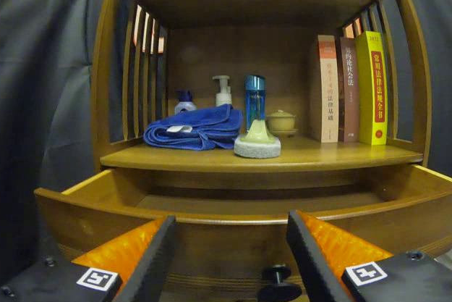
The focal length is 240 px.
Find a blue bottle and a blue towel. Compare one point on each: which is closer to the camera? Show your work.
Blue bottle: at (254, 114), depth ≈ 64.5 cm
Blue towel: at (215, 122), depth ≈ 46.8 cm
Compare the depths: 46.8 < 64.5
Closer to the camera: blue towel
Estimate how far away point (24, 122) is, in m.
0.672
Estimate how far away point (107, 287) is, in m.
0.056
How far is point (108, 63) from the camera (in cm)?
37.6
